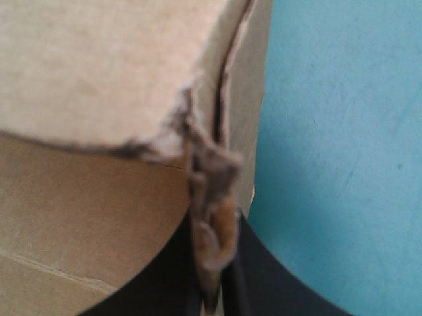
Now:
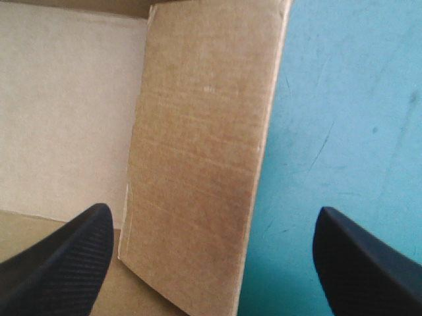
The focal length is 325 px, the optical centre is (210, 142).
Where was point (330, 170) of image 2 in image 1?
[356, 202]
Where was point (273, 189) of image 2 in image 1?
[301, 218]
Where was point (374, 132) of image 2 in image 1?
[399, 168]
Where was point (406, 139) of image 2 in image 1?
out of view
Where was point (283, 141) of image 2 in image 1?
[310, 173]
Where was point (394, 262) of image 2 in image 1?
on the gripper
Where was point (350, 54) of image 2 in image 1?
[372, 98]
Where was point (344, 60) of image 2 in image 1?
[366, 103]
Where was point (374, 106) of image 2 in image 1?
[398, 144]
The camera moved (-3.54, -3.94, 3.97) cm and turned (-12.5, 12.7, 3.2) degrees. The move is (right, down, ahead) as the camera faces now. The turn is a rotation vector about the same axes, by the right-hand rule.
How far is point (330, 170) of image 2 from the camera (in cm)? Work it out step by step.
In image 1: (356, 202)
Lens distortion: small
Corrected for the turn = (356, 202) rotated by (12.5, -12.7, -3.2) degrees = (276, 123)
Disparity in x = 276 − 330 = -54 px
Pixels from centre = 276 − 210 = 66 px
Depth = (focal length × move right − pixels from centre × move ahead) / disparity = (325 × (-3.54) − 66 × 3.97) / (-54) = (-1150.5 − 262.02) / (-54) = -1412.52 / (-54) = 26.2 cm
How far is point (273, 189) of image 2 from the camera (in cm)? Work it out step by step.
In image 1: (301, 218)
Lens distortion: small
Corrected for the turn = (301, 218) rotated by (12.5, -12.7, -3.2) degrees = (227, 141)
Disparity in y = 141 − 189 = -48 px
Pixels from centre = 141 − 142 = -1 px
Depth = (focal length × move down − pixels from centre × move ahead) / disparity = (325 × (-3.94) − (-1) × 3.97) / (-48) = (-1280.5 − (-3.97)) / (-48) = -1276.53 / (-48) = 26.6 cm
